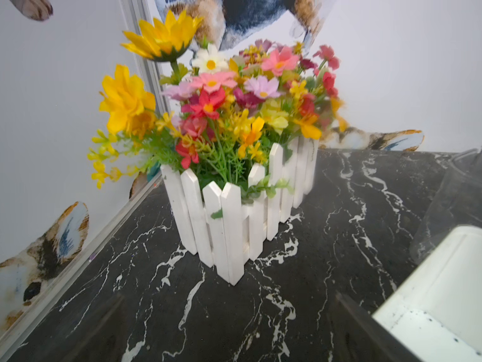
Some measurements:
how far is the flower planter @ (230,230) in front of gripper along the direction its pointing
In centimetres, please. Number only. 8.7
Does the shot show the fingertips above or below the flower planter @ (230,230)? below
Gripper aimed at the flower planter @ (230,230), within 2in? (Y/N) Y
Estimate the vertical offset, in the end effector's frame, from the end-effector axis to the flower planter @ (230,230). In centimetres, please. 2.8 down
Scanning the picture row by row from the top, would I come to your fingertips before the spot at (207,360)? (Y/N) Y
